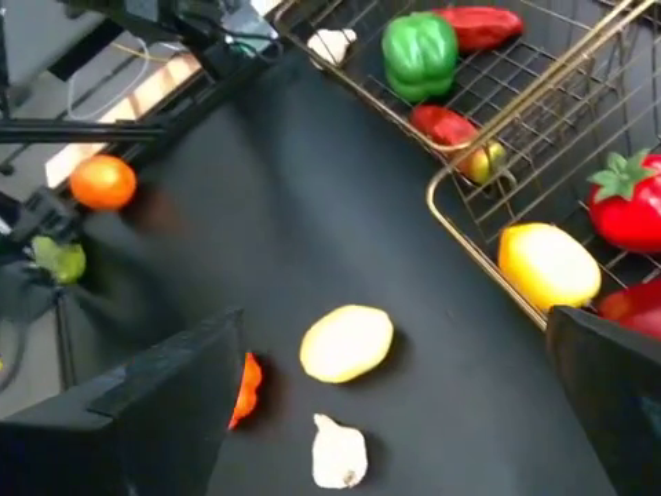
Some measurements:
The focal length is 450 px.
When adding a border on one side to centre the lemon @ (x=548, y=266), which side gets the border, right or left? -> Right
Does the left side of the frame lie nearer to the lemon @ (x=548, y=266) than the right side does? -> No
